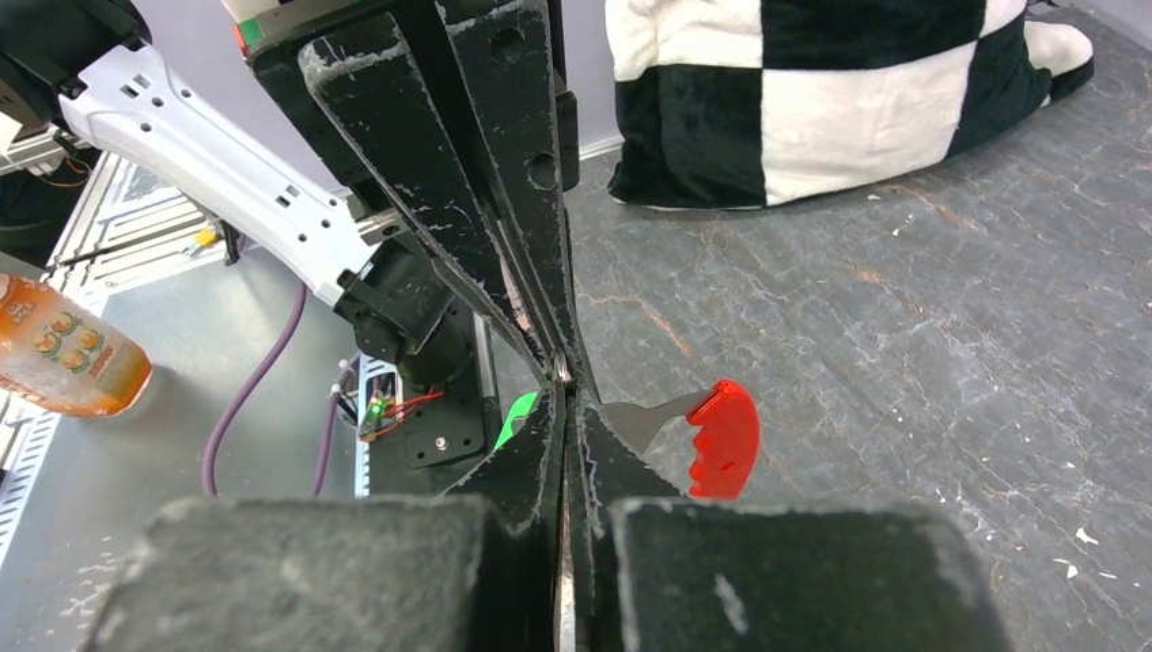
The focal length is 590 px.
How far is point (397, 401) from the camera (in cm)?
51.8
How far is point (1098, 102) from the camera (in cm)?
55.0
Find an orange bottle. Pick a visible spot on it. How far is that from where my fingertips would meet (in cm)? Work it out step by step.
Where the fingertips would meet: pixel (566, 394), depth ≈ 15.0 cm
Orange bottle: pixel (74, 367), depth ≈ 53.2 cm
Ahead = object depth - fingertip depth = 53.2 - 15.0 = 38.2 cm
Right of the fingertips ≈ -45.5 cm
Down from the fingertips ≈ 1.9 cm
Total distance = √(ahead² + right² + down²) = √(38.2² + (-45.5)² + 1.9²) = 59.4 cm
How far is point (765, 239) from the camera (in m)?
0.543
